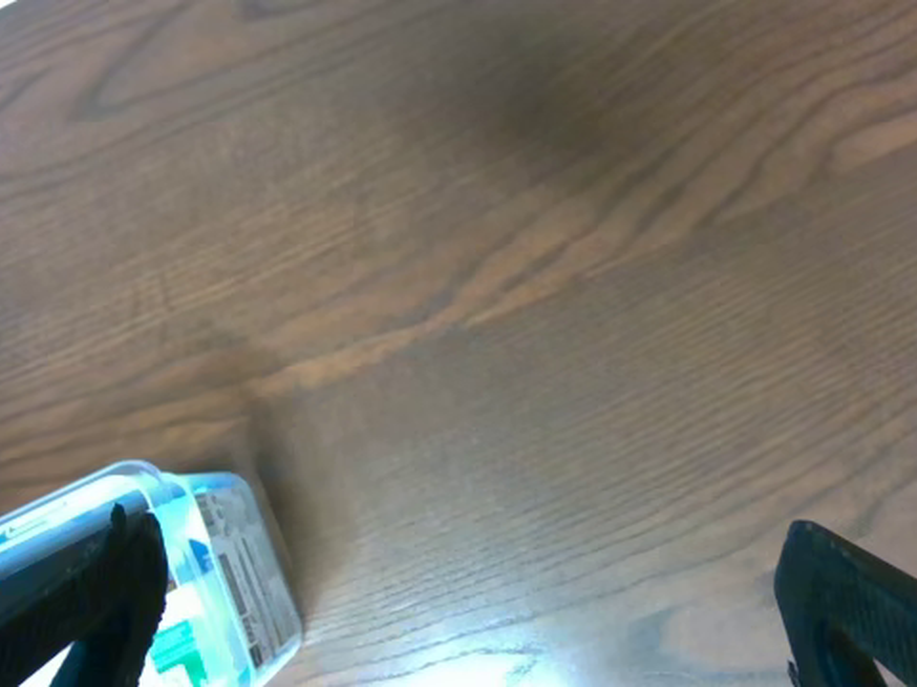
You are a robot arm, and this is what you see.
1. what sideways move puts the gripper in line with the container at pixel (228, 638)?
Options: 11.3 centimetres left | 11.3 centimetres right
11.3 centimetres left
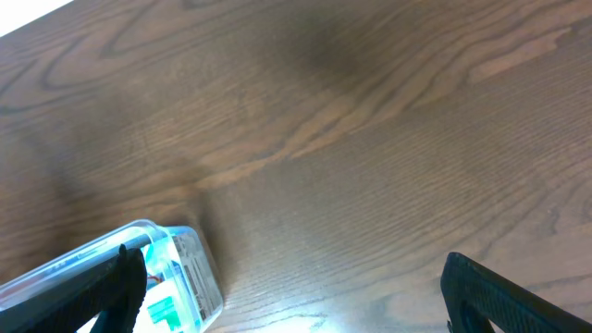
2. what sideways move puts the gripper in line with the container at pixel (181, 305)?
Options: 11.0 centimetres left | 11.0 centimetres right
11.0 centimetres left
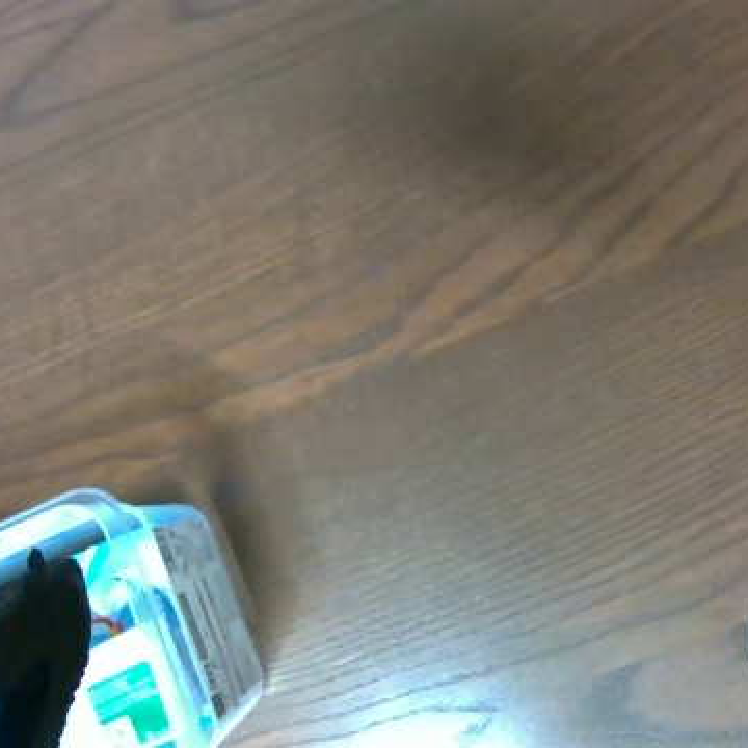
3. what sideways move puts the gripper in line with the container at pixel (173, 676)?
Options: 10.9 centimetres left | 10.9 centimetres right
10.9 centimetres left
